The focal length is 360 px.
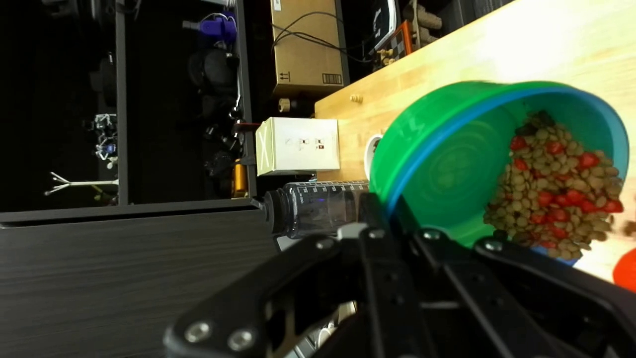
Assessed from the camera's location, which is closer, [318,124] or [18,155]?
[318,124]

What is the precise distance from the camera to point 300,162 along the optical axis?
79.7 cm

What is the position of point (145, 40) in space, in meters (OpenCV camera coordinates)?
(-0.594, -0.477, 1.251)

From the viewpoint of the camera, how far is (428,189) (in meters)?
0.21

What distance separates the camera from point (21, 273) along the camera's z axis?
953 mm

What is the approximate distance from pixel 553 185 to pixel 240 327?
0.592 feet

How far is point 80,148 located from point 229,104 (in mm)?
501

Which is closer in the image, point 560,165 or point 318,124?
point 560,165

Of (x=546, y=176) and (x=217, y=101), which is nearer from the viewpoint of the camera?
(x=546, y=176)

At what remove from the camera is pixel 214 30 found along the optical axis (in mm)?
1321

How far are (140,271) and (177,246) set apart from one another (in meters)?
0.12

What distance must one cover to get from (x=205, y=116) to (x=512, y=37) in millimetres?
1101

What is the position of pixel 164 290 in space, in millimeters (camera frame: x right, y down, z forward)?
(-457, 330, 1084)

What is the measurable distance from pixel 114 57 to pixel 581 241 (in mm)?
1353

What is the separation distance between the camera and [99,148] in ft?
3.78

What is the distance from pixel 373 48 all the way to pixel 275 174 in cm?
121.6

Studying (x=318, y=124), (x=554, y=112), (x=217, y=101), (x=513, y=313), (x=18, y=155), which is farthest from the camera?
(x=217, y=101)

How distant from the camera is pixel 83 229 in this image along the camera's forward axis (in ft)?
3.36

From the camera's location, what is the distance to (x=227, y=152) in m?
1.33

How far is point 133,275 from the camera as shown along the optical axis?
1.06 meters

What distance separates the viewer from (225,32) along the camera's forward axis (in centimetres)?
133.4

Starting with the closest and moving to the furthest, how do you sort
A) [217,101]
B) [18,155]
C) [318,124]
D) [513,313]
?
[513,313] → [318,124] → [18,155] → [217,101]

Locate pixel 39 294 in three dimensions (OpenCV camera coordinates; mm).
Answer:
(-737, 305, 962)
